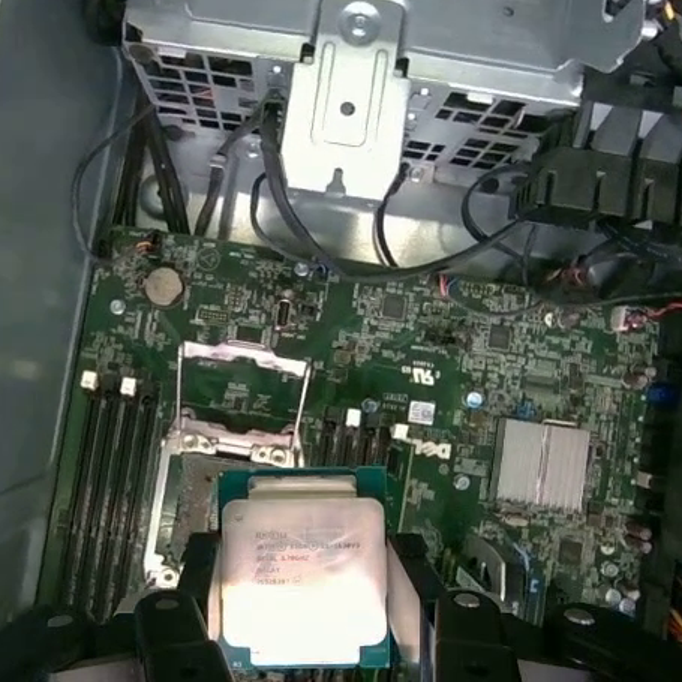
Prompt: If the picture were flipped upside down, would the heatsink be above the silver drive cage?
Response: yes

Prompt: After mirroring the image horizontally, which of the two has the larger x coordinate, the silver drive cage or the heatsink?
Response: the silver drive cage

Prompt: Would it be false to say the silver drive cage is to the left of the heatsink from the camera's view?
Response: no

